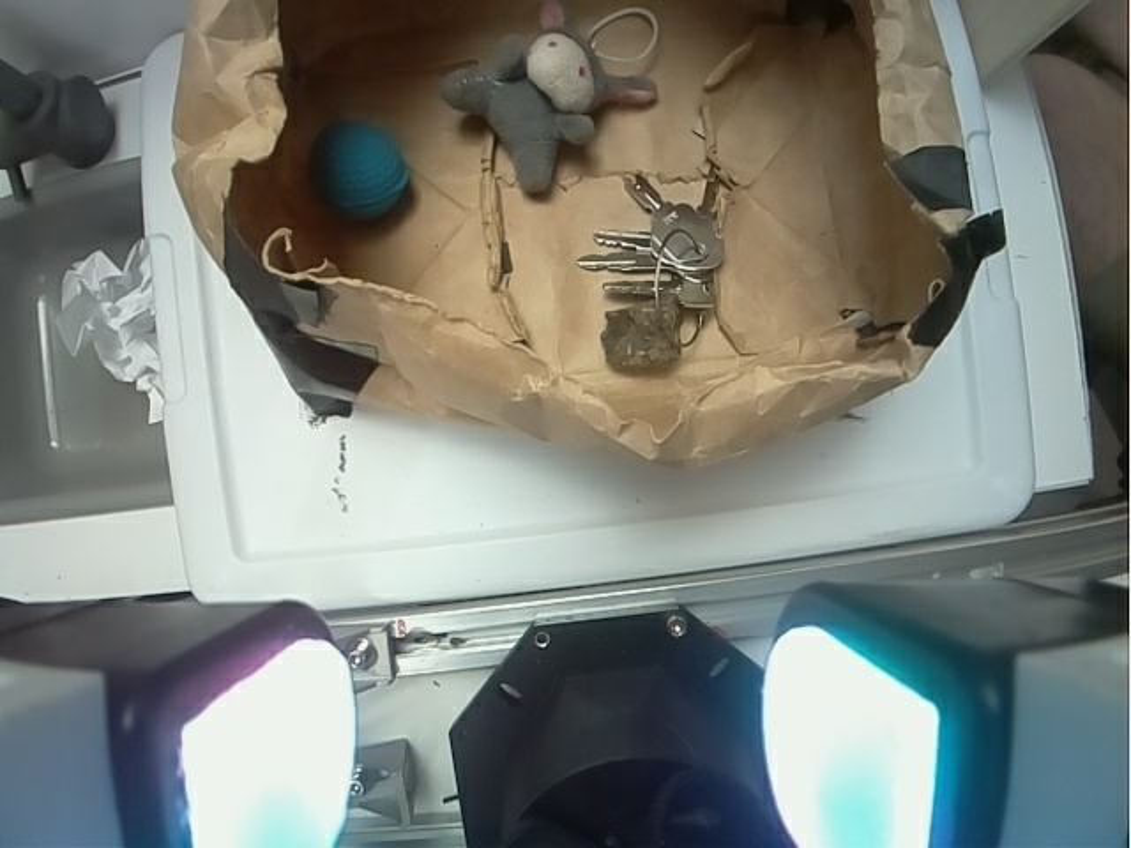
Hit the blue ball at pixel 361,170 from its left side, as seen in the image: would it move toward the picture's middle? yes
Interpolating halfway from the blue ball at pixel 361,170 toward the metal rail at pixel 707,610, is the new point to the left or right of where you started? right
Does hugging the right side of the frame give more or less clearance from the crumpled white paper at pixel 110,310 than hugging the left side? more
